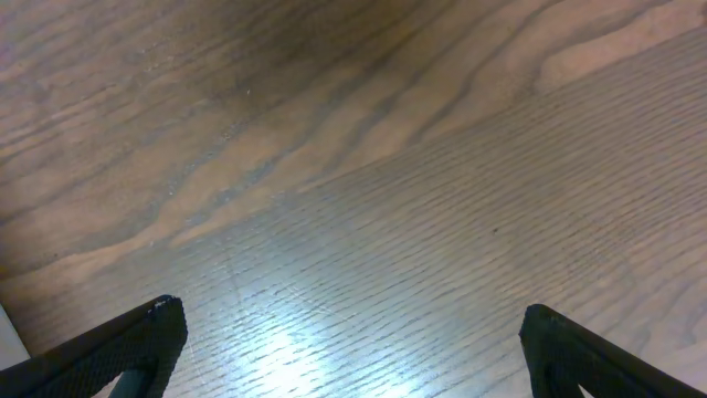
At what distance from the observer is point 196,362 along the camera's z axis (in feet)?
0.679

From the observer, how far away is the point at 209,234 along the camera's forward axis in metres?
0.200

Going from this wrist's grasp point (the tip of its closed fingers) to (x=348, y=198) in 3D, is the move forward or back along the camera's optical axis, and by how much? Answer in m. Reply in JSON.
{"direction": "forward", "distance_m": 0.106}

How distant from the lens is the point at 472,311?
8.32 inches

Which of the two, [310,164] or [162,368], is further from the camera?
[310,164]

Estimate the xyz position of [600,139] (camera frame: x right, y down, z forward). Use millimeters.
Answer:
(144, -33, 204)

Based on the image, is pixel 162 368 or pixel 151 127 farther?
pixel 151 127

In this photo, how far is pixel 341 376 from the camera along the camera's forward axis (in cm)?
21.2

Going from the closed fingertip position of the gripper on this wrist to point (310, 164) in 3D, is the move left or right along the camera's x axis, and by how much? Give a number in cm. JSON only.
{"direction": "left", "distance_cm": 2.1}

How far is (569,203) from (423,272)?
0.094m

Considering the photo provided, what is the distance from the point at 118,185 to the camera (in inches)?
7.65

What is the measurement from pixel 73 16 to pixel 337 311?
0.694 feet

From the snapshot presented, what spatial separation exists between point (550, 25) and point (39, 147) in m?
0.286

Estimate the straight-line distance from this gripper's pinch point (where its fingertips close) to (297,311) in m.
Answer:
0.120

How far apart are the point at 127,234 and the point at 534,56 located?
0.246 meters

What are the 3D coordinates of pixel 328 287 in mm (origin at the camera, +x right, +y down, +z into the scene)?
(-12, 52, 206)

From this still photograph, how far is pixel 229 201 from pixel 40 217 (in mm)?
103

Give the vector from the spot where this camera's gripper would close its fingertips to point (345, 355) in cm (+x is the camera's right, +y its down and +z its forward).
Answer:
(-0.3, 5.8, 11.6)

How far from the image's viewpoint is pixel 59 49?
0.609ft

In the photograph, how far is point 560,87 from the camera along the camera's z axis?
20.0 centimetres

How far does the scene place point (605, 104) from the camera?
20.2cm

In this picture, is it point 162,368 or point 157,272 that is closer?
point 162,368

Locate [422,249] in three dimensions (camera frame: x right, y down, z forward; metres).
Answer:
(0.041, 0.030, 0.206)

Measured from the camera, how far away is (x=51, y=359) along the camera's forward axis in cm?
6.1

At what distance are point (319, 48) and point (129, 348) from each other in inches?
6.50
